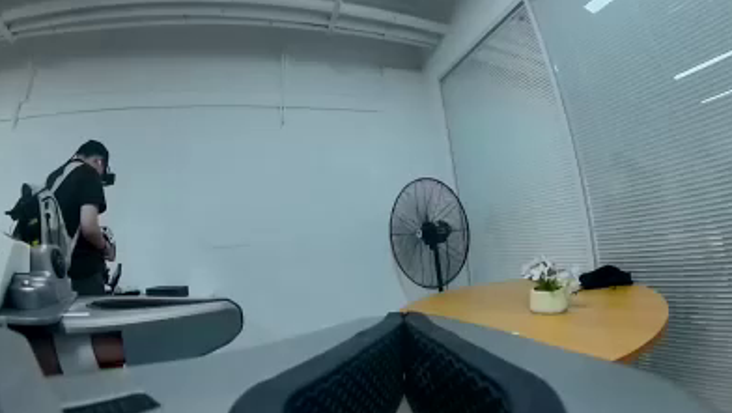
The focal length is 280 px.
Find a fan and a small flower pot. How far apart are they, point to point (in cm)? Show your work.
Fan: pixel (430, 228), depth: about 201.2 cm
Small flower pot: pixel (542, 301), depth: about 83.3 cm
Gap in the image plane: about 26.7 cm
Depth gap = 201.2 - 83.3 = 117.9 cm
Total distance = sqrt(gap in the image plane^2 + depth gap^2) = sqrt(26.7^2 + 117.9^2) = 120.9 cm
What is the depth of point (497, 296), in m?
1.154
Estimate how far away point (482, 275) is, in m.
2.017
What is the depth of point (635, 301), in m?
0.707
